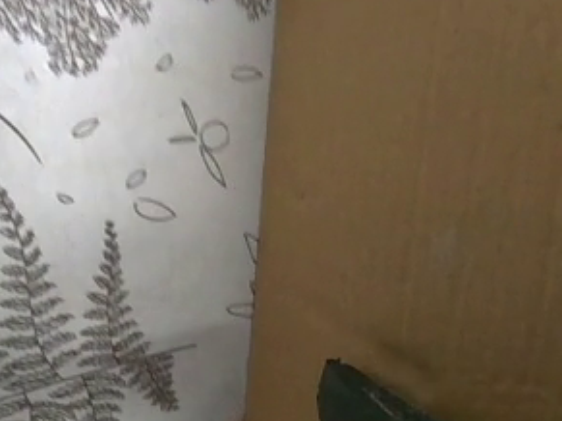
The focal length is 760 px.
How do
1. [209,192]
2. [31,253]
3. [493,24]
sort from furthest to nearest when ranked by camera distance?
[209,192] > [31,253] > [493,24]

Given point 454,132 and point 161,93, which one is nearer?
point 454,132

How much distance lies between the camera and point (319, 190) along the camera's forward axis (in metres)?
0.158

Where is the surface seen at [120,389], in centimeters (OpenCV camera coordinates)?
(-3.6, 4.0, 16.6)

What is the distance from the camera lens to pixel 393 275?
0.460ft

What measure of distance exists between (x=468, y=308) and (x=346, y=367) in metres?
0.025

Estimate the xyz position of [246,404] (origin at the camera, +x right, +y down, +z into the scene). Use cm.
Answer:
(-0.9, 4.8, 18.5)

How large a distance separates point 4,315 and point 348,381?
7.0 cm

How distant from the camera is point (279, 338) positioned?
17.2 cm

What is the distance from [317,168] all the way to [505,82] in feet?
0.155

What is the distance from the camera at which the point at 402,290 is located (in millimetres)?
138

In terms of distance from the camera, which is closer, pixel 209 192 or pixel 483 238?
pixel 483 238

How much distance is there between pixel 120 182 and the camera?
0.157 meters

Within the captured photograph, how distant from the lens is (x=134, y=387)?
0.168 metres

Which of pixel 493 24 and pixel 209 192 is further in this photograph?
pixel 209 192

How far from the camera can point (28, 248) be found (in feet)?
0.486

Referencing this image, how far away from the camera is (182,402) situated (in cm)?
17.6

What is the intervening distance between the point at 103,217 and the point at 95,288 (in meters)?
0.016

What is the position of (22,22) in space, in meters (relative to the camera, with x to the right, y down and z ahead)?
(-0.048, -0.035, 0.140)

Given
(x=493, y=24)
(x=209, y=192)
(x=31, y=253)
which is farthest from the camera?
(x=209, y=192)

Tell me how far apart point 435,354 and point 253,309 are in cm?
5.9

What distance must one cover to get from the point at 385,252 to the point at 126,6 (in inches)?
2.71

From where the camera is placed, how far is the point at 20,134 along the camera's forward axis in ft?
0.470
